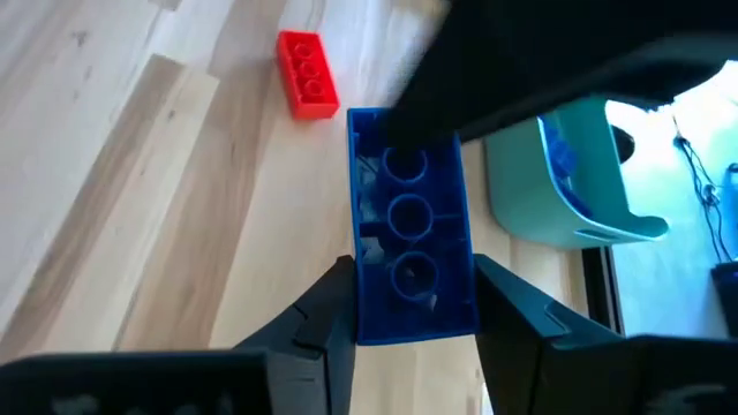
camera to the red block near (301, 55) distance pls
about 0.287 m
Find the true width of the red block near (301, 55).
about 0.036 m
What size is the red block near (301, 55) along its longest edge?
about 0.069 m
